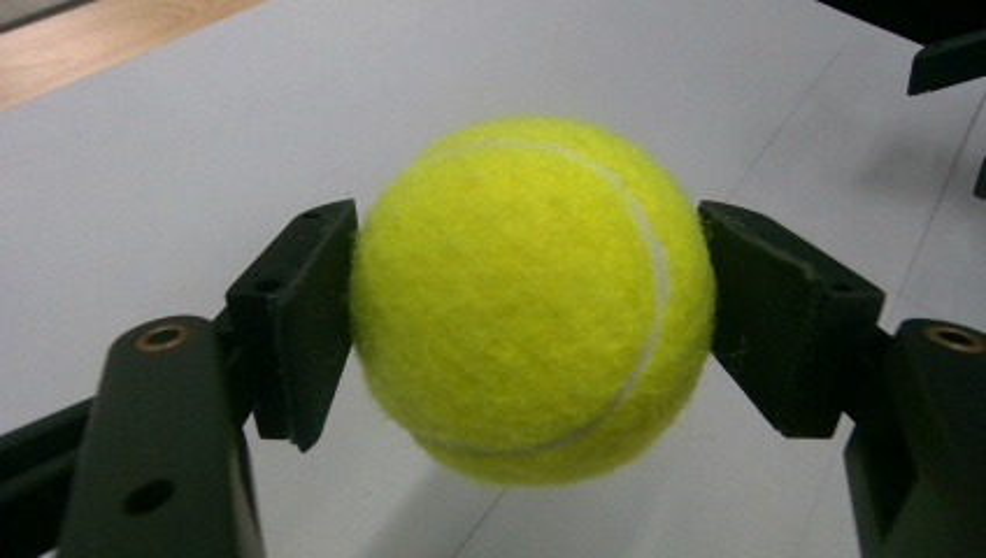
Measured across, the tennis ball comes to 6.5 cm.
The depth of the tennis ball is 7.9 cm.
